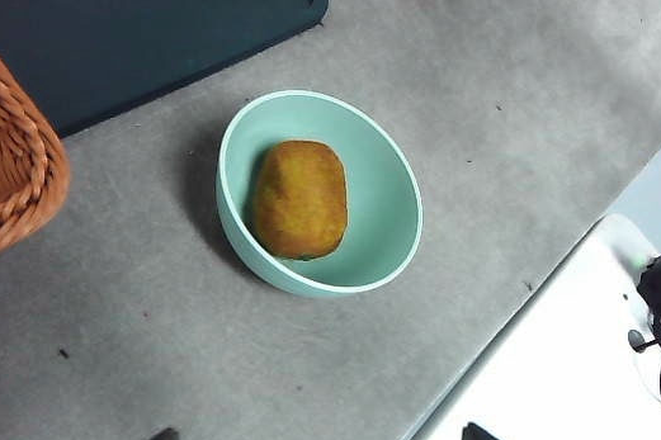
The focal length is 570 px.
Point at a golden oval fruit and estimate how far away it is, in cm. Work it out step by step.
Location: (301, 199)
Opposite edges: (300, 140), (300, 259)
Apparent size = 259 − 140 = 119 px
Physical size ≈ 6.8 cm
Distance from the camera = focal length × physical size / apparent size = 570 × 6.8 / 119 = 32.6 cm
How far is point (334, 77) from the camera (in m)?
0.415
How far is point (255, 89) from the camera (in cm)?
38.2
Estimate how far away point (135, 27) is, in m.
0.350
